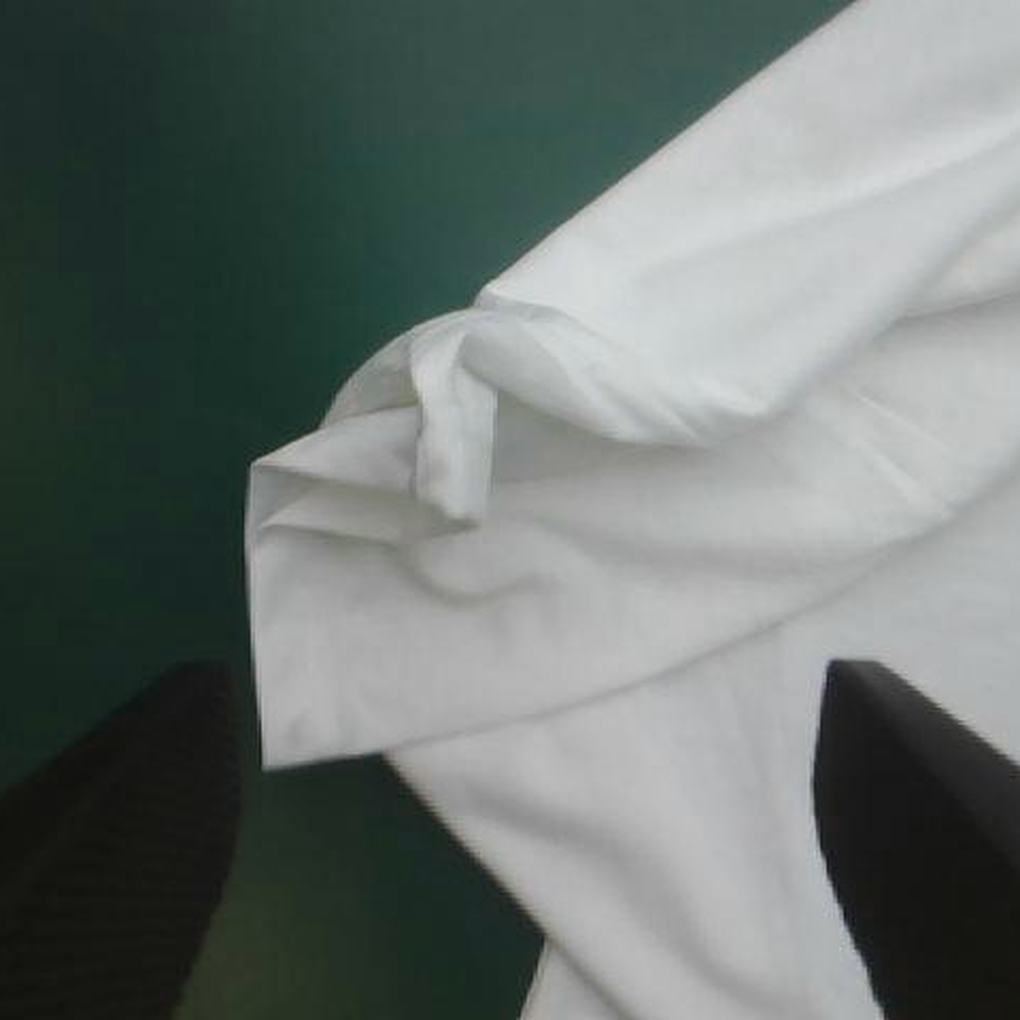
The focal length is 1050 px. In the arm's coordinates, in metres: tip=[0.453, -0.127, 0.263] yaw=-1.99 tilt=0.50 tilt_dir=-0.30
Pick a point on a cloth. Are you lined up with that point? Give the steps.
Cloth: pixel (853, 383)
Where the gripper would land: (577, 652)
Gap right in the image ~ 0.081 m
Gap up in the image ~ 0.073 m
Image right, in the arm's axes = (cos(yaw), sin(yaw)) = (cos(-1.99), sin(-1.99)) = (-0.407, -0.913)
Image up, in the arm's axes = (-sin(yaw), cos(yaw)) = (0.913, -0.407)
Move = gap right * image right + gap up * image up = 0.081 * (-0.407, -0.913) + 0.073 * (0.913, -0.407) = (0.034, -0.104) m
New position = tip + move = (0.453, -0.127) + (0.034, -0.104) = (0.487, -0.231) m
Distance to move = sqrt(0.034**2 + (-0.104)**2) = 0.109 m
Lined up (within 0.02 m)? 0.109 >= 0.02, so no
